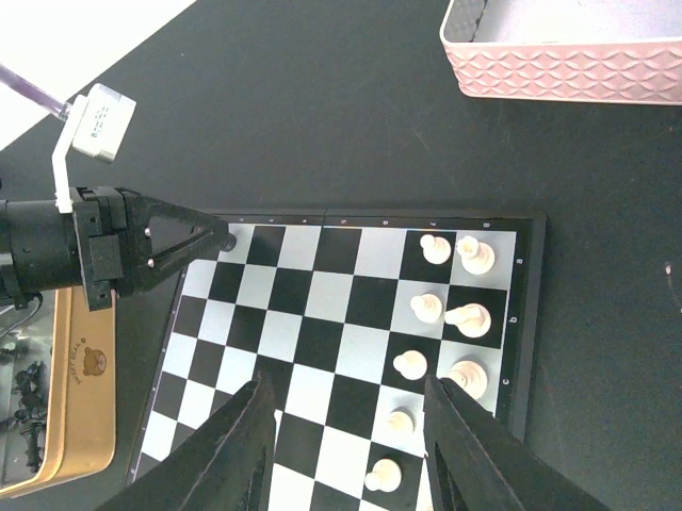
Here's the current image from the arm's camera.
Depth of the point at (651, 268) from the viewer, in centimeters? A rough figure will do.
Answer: Roughly 20 cm.
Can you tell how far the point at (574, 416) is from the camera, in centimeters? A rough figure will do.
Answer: Roughly 20 cm.
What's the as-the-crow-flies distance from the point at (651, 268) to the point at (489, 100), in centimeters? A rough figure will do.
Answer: Roughly 14 cm.
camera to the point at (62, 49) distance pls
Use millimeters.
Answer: Roughly 598 mm.
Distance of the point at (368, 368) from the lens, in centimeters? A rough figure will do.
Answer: Roughly 25 cm.
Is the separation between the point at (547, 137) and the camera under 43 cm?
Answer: Yes.
